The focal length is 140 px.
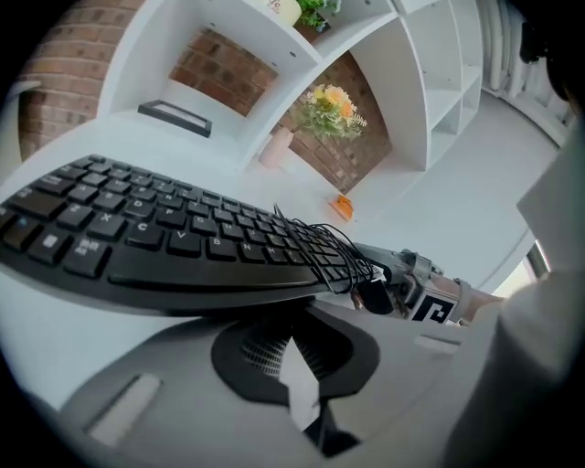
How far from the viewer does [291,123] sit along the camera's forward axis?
0.475 m

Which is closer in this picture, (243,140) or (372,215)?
(243,140)

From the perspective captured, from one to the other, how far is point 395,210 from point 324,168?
1.514 ft

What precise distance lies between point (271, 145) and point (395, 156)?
2.510ft

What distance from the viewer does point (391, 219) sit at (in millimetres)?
659

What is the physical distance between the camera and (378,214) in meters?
0.686

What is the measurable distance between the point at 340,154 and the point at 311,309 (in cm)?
81.3

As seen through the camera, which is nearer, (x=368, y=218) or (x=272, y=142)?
(x=272, y=142)

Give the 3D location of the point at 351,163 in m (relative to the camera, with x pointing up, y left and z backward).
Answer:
(0.428, -0.363, -0.758)

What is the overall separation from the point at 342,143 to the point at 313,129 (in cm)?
44.0

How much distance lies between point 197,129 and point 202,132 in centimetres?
1.0

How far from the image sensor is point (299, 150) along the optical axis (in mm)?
587

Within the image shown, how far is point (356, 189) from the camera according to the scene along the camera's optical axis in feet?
2.625

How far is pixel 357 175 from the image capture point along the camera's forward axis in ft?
2.830

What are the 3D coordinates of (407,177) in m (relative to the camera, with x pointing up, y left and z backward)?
(0.300, -0.628, -0.595)

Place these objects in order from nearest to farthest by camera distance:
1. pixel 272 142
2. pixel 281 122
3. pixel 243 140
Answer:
1. pixel 243 140
2. pixel 272 142
3. pixel 281 122

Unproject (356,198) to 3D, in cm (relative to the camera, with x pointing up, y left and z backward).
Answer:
(20.7, -39.1, -78.9)

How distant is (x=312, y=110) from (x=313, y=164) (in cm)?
44.5

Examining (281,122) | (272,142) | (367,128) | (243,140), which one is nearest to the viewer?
(243,140)

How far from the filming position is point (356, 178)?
2.913 feet

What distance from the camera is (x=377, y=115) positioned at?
53.0 centimetres

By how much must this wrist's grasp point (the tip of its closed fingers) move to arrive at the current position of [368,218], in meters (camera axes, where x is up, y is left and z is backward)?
(0.130, -0.423, -0.607)

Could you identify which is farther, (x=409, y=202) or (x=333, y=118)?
(x=409, y=202)

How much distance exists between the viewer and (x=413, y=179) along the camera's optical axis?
572mm

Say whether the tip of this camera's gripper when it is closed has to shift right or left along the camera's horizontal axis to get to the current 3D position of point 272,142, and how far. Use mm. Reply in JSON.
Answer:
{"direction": "left", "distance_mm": 64}

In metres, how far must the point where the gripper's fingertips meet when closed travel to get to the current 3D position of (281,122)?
0.604
